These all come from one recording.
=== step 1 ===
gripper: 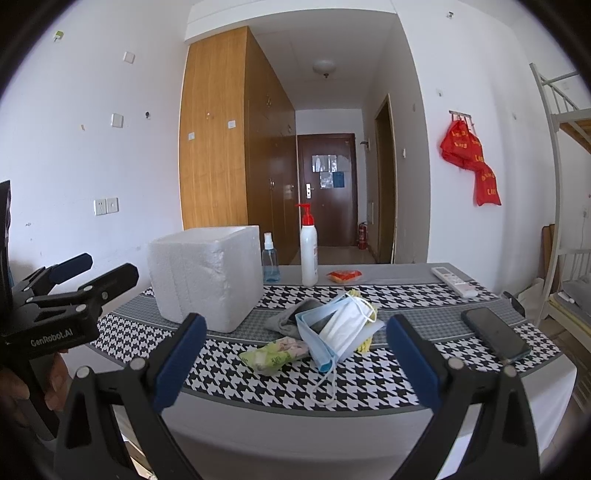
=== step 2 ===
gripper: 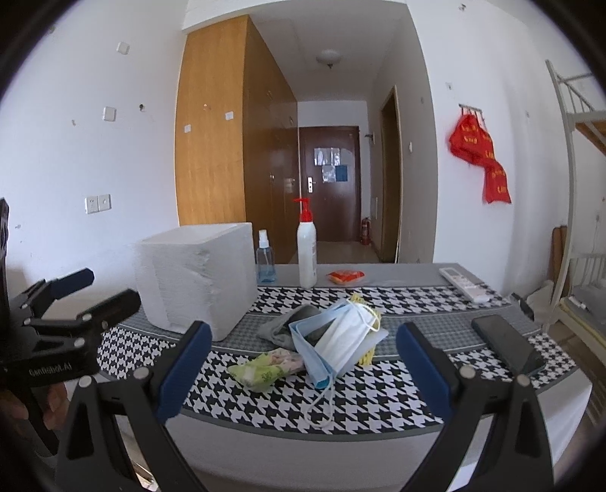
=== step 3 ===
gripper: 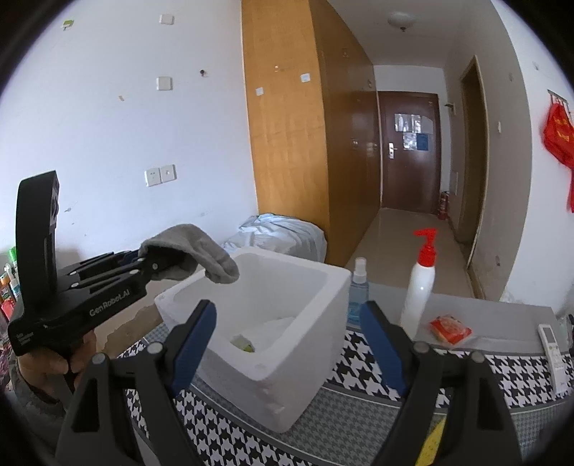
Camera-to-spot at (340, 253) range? 177.8 centimeters.
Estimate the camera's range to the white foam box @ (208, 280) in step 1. 33.5 centimeters.
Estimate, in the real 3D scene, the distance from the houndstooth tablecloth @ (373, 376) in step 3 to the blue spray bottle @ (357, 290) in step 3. 14.8 centimeters.
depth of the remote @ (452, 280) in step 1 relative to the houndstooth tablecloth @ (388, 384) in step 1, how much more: 23.2 centimeters.
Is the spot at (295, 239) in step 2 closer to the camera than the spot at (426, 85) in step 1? No.
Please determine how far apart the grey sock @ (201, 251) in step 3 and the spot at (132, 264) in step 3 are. 6.5 centimeters.
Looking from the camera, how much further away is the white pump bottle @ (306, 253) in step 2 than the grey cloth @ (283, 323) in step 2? 19.7 centimeters.
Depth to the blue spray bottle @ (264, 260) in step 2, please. 54.6 centimeters.
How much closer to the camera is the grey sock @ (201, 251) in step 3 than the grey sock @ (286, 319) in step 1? 14.2 centimeters.
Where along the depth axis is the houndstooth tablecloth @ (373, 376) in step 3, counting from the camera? 26.8 centimeters.
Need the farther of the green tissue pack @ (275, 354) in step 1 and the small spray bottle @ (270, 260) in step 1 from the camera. The small spray bottle.
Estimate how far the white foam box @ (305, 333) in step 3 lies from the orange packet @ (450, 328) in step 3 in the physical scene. 30.5 centimeters.
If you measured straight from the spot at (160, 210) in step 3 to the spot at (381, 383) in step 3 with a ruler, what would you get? 116.6 centimeters.
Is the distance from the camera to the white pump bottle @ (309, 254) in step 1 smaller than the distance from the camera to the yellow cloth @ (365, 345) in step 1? No.
